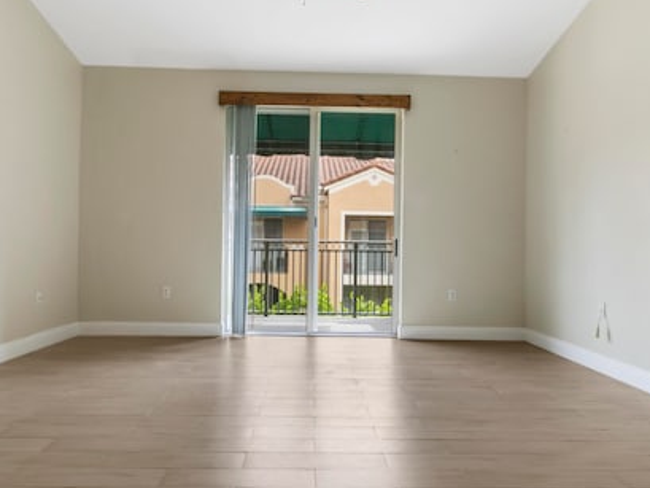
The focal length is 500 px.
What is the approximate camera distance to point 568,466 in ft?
6.12

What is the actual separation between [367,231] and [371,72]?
157 cm

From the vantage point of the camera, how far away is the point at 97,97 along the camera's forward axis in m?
4.64

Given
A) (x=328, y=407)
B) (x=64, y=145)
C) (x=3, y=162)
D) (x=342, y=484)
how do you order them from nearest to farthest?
1. (x=342, y=484)
2. (x=328, y=407)
3. (x=3, y=162)
4. (x=64, y=145)

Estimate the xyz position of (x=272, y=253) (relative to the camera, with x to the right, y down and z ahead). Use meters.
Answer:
(-0.55, 0.10, 5.22)

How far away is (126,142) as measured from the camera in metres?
4.66

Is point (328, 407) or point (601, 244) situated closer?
point (328, 407)

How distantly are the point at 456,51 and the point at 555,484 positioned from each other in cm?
370

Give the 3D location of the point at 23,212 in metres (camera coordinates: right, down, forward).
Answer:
(-2.25, -0.24, 3.72)

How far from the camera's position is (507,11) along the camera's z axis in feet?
12.9

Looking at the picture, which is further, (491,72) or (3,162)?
(491,72)

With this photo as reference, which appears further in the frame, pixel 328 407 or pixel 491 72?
pixel 491 72

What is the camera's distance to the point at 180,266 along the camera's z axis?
4.66 meters

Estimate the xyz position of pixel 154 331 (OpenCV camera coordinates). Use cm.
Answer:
(-157, 81, 463)

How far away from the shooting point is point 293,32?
4.12 metres

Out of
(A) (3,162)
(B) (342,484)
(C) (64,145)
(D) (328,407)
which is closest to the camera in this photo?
(B) (342,484)

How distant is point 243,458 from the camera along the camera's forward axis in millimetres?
1886

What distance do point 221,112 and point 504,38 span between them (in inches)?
101

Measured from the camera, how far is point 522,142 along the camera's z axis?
15.8ft

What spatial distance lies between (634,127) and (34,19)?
4330mm

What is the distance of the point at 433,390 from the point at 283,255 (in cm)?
263

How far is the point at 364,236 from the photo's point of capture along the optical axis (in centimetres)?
533

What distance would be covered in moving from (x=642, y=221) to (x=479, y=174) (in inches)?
71.9
